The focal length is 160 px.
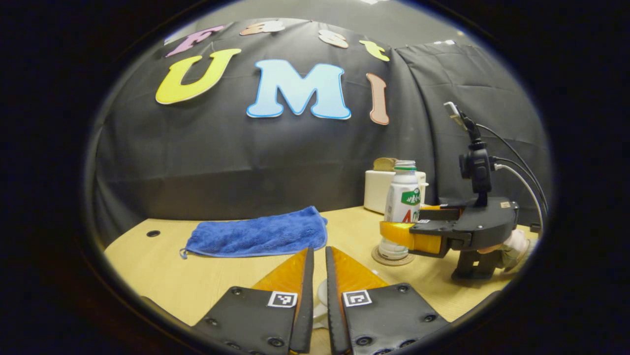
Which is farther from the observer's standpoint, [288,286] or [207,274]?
[207,274]

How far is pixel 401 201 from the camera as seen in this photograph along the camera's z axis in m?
0.236

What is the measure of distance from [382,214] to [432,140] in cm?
51.9

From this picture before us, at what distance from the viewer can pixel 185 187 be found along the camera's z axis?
42.0 centimetres

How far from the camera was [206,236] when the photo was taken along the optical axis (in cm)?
28.2

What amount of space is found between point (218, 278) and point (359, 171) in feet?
2.080

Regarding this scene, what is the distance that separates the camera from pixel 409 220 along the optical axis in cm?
23.3

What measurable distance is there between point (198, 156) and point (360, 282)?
0.585 meters

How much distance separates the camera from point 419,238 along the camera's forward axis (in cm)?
15.5

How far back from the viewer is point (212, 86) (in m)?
0.390

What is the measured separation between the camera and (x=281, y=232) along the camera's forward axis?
0.360 metres

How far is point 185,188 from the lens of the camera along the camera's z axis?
16.52 inches

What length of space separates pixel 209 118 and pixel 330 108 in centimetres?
45.4

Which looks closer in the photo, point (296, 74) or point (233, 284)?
point (233, 284)

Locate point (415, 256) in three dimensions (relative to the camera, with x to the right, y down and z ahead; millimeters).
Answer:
(199, 176, 247)

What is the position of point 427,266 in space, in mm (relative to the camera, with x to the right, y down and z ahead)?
(205, 182, 203)

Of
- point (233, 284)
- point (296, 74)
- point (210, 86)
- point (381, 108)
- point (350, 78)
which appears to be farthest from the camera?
point (381, 108)

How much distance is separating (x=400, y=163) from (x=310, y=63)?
642 mm

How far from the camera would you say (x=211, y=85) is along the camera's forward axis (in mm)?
368

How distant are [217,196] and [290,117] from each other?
410 mm

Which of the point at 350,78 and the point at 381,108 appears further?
the point at 381,108

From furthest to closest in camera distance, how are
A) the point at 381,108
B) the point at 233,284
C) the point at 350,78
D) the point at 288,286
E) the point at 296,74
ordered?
the point at 381,108 → the point at 350,78 → the point at 296,74 → the point at 233,284 → the point at 288,286

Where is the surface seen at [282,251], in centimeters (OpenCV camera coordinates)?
(-8.0, 17.7, 31.5)
